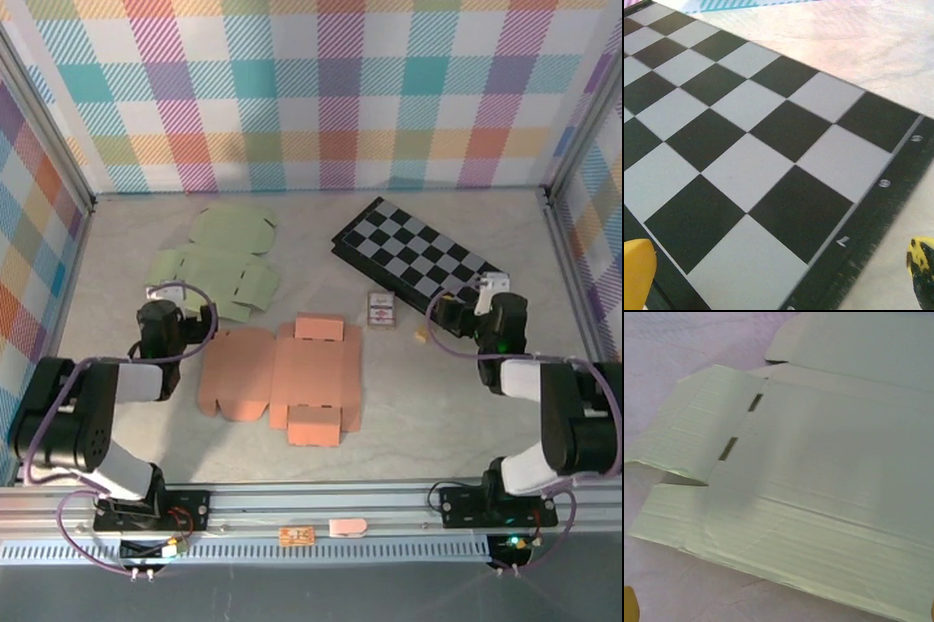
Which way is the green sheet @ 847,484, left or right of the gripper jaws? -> right
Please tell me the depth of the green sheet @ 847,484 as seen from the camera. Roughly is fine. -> roughly 163 mm
